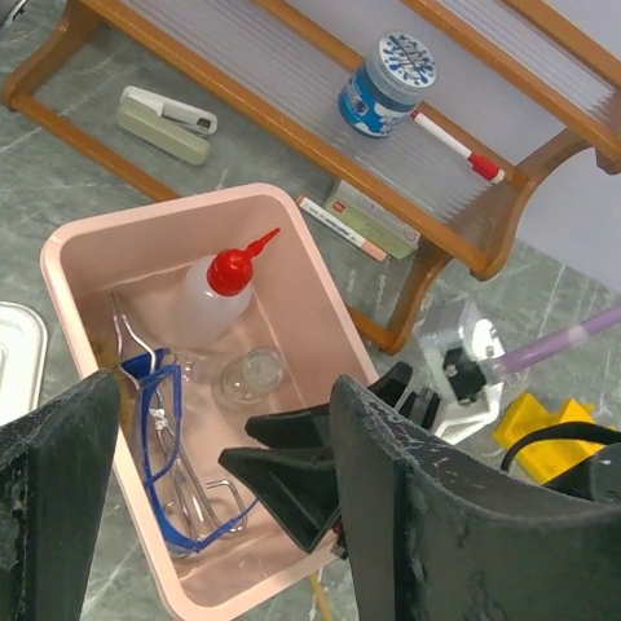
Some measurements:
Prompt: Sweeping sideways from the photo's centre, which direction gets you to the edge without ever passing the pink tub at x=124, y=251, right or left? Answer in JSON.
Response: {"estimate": "right"}

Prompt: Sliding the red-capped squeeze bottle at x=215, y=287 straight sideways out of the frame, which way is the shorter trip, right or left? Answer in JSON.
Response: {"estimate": "left"}

